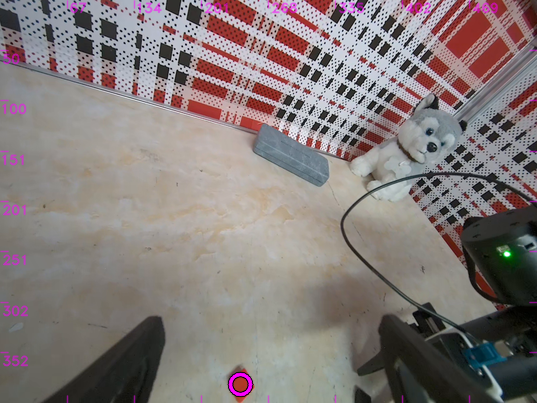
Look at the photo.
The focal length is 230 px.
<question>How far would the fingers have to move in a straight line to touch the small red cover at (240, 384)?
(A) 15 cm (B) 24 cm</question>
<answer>(A)</answer>
